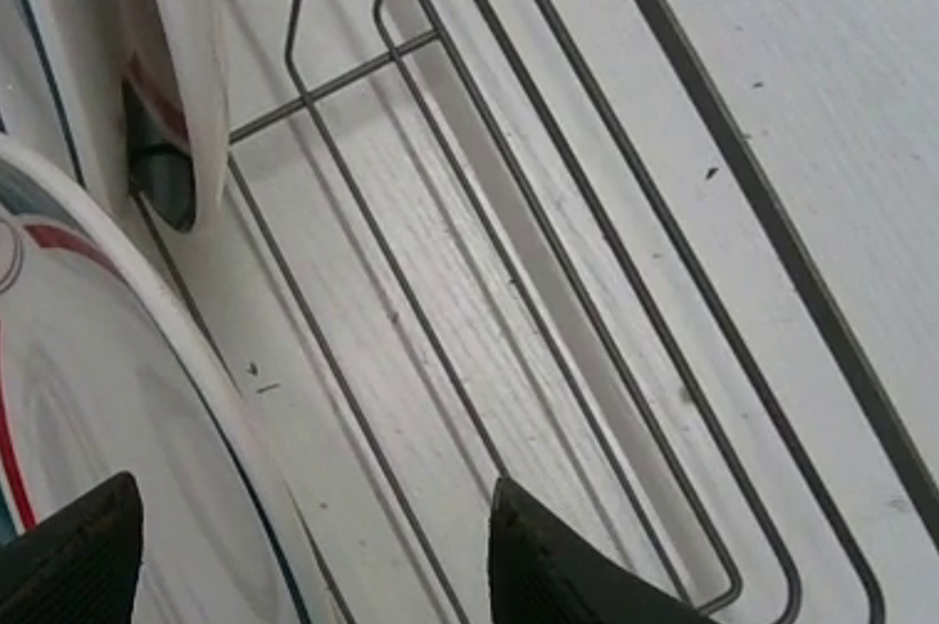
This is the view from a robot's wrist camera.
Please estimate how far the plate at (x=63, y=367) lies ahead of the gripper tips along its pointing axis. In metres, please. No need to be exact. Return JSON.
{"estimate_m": 0.08}

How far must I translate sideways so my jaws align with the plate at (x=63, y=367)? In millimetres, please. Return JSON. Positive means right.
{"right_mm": -68}

